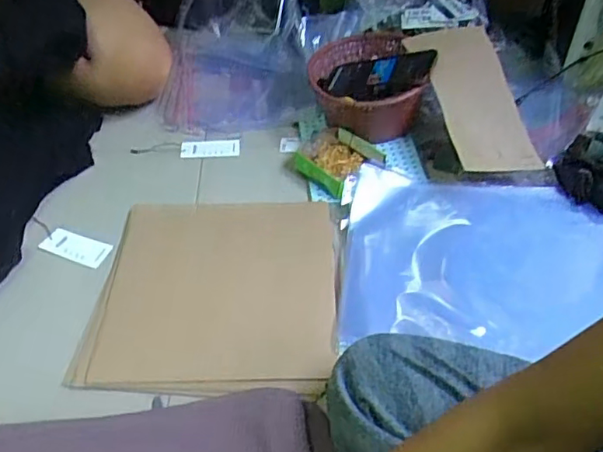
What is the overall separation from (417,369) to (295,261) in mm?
271

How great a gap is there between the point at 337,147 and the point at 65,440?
1.689 feet

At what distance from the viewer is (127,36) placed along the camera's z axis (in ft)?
3.014

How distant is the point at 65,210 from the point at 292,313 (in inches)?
14.19

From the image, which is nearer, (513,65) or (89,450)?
(89,450)

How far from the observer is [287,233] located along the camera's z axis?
0.724m

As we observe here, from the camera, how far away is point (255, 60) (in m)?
0.931

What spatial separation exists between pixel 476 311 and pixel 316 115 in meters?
0.397

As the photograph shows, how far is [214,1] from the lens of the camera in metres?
0.909

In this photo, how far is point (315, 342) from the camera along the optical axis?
67.6cm

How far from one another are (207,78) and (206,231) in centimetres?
35.2

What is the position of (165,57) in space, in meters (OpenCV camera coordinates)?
(-0.225, -0.279, 0.951)

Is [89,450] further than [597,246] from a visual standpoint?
No

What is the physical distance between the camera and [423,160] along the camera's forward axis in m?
0.798

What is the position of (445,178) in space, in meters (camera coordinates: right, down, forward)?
(0.194, -0.064, 0.776)

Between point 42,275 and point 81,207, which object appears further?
point 81,207

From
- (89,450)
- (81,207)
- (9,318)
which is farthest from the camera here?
(81,207)

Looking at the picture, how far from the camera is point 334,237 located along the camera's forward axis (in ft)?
2.354

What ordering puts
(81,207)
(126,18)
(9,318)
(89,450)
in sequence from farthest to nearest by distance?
(126,18), (81,207), (9,318), (89,450)

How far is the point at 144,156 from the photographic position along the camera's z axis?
0.860 m

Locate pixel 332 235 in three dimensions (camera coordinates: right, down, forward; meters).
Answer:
(0.039, 0.012, 0.728)

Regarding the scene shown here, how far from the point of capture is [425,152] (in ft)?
2.642

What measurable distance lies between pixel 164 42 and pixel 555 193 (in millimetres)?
658
